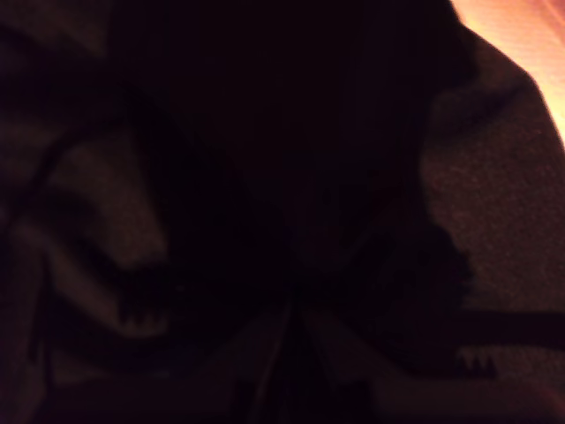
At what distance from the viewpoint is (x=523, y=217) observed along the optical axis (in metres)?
0.119

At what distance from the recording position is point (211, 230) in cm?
13.1

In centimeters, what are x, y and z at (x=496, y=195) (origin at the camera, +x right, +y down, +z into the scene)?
(6.1, -0.5, 11.9)

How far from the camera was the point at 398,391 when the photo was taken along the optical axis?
5.5cm

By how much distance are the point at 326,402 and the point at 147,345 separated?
79mm

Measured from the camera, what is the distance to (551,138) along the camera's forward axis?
0.379 ft

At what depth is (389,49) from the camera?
11.9 cm

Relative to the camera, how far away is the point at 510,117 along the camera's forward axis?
11.6cm

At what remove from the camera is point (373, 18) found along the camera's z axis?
119 mm

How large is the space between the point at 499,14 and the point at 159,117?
0.106 meters

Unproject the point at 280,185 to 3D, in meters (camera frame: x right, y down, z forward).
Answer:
(-0.002, -0.009, 0.126)

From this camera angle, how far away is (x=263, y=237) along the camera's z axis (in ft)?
0.420

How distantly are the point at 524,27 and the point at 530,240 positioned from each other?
0.061 metres

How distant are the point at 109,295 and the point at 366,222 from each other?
9.1 centimetres

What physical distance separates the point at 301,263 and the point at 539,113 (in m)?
0.082

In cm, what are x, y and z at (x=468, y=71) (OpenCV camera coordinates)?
(5.2, -4.0, 11.6)

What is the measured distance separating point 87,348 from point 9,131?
8.2cm

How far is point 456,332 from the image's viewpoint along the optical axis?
0.125 meters
